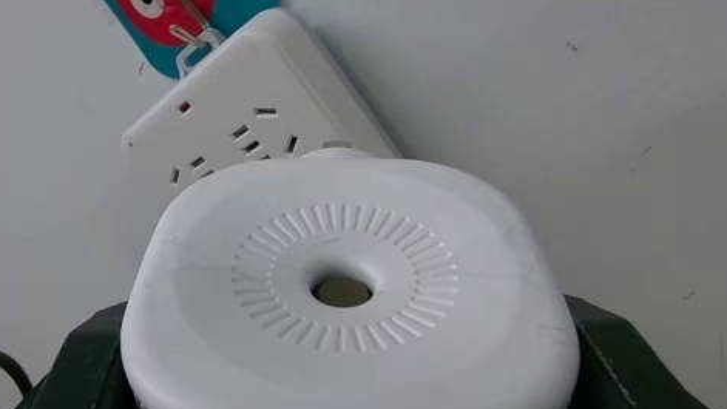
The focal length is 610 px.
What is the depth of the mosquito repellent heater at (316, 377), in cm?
6.7
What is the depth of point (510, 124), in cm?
20.0
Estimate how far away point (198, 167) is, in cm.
23.0
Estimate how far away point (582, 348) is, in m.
0.074
